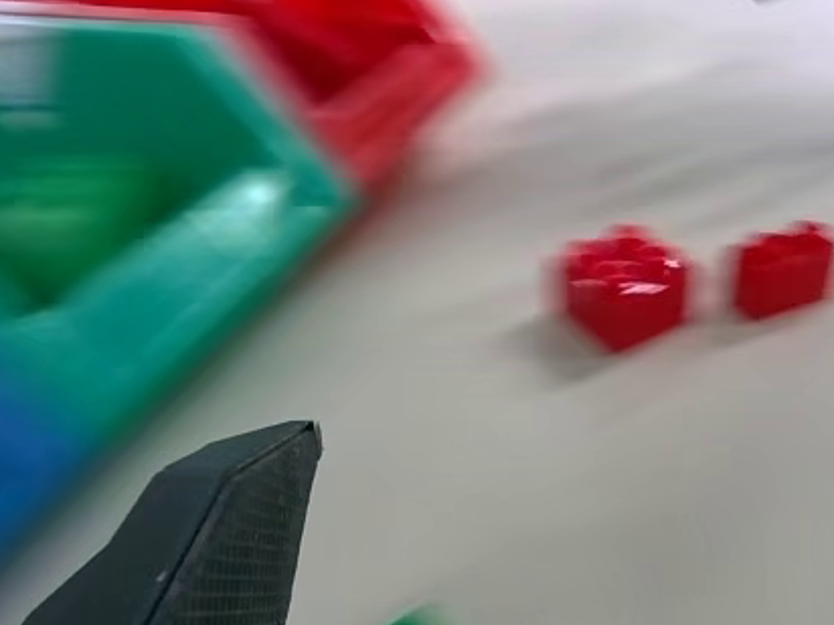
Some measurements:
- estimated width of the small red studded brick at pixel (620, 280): 1.5 in
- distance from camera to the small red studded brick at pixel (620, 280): 9.1 in
